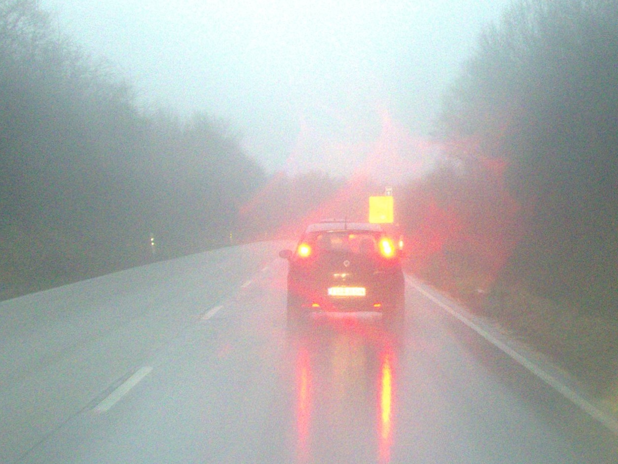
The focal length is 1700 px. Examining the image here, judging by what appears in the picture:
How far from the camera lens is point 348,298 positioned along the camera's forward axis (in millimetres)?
22857

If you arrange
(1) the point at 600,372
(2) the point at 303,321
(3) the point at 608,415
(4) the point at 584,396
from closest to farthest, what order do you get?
(3) the point at 608,415
(4) the point at 584,396
(1) the point at 600,372
(2) the point at 303,321

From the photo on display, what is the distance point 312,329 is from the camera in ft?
75.5

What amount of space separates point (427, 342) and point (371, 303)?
36.4 inches

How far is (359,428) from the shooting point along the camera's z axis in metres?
22.8

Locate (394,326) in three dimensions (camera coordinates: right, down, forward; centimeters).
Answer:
(115, 127, 2284)

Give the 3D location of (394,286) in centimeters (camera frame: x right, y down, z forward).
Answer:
(115, 74, 2285)

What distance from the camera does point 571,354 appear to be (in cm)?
1867

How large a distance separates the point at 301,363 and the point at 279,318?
26.4 inches

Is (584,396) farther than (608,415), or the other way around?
(584,396)

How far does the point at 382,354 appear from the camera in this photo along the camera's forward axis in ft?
75.0

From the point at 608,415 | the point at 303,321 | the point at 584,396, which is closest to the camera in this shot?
the point at 608,415

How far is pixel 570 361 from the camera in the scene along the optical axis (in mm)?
18578

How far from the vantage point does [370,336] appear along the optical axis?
2288 cm

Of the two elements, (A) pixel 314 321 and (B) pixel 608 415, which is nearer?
(B) pixel 608 415

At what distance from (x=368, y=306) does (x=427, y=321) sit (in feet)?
2.73

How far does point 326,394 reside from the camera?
22.9 metres

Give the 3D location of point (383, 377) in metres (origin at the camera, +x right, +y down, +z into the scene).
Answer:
(1.00, 1.95, 22.87)

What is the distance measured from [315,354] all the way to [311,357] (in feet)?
0.36

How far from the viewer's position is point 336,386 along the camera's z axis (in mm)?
22901

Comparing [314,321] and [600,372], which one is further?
[314,321]

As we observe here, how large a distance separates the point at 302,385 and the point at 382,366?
112cm

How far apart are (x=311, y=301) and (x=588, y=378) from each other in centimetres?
697
